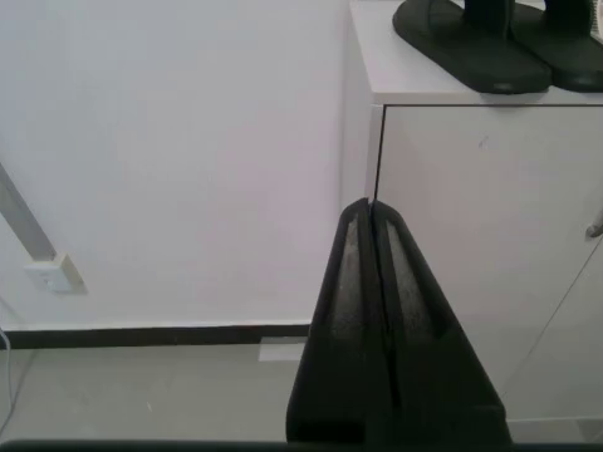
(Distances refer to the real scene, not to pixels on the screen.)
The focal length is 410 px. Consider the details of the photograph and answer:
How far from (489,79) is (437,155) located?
0.06 m

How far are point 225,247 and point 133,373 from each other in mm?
352

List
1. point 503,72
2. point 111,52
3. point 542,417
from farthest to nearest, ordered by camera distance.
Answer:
point 542,417 → point 111,52 → point 503,72

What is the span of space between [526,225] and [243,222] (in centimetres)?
42.4

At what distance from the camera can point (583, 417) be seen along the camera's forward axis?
2.046 ft

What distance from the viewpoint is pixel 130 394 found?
0.79 meters

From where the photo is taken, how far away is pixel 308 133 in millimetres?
549

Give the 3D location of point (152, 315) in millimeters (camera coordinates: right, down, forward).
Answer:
(-287, 173, 806)

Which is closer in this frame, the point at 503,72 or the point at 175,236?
the point at 503,72

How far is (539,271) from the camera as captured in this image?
37.9cm

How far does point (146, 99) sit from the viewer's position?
1.738 feet

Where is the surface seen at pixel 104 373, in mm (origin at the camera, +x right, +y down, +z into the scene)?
(-386, 290, 823)

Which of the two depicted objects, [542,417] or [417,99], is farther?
[542,417]

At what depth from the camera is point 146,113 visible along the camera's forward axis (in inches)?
21.31

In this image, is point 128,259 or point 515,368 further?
point 128,259

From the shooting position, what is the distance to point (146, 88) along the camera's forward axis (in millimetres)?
521

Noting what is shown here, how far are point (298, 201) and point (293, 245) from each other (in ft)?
0.30

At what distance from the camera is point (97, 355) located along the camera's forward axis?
84.7 cm

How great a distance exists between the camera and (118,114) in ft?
1.78

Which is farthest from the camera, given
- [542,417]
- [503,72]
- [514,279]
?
[542,417]

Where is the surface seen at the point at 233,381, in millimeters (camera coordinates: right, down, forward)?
(-134, 304, 804)

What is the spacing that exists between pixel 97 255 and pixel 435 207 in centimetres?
58.9

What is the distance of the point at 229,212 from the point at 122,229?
0.17m
